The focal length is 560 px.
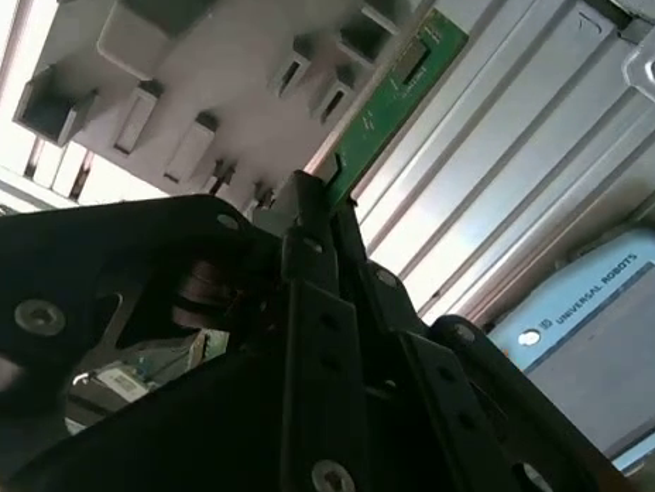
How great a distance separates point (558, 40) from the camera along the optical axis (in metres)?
0.388

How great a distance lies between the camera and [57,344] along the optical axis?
0.070 meters

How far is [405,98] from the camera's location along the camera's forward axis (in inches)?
5.83

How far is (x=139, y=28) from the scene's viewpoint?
9.56 inches

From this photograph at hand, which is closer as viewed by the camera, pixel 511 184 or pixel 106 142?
pixel 106 142

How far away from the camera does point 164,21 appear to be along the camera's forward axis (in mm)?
250

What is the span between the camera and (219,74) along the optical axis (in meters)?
0.392

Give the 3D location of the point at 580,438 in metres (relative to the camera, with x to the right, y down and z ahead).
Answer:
(0.046, 0.035, 0.106)

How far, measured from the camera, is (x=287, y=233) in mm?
124

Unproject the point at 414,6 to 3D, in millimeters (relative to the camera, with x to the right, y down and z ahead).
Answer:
(57, -159, 375)

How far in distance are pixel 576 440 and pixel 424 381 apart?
34 mm

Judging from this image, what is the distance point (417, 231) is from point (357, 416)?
402 mm

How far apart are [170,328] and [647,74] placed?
0.255 m

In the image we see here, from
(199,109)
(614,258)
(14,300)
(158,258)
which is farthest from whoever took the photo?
(614,258)

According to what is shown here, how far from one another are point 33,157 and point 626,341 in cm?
52.4

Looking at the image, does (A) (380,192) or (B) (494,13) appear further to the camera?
(A) (380,192)

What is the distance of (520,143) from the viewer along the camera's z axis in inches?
16.91

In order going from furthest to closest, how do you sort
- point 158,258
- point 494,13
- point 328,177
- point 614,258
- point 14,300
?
point 614,258 → point 494,13 → point 328,177 → point 158,258 → point 14,300

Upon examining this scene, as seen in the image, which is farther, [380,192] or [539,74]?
[380,192]

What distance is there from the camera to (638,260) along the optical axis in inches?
17.49

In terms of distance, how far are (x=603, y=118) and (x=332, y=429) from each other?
414 millimetres

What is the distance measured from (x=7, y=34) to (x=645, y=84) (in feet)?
1.313

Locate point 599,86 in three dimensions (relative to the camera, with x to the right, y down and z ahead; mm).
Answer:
(190, -112, 406)
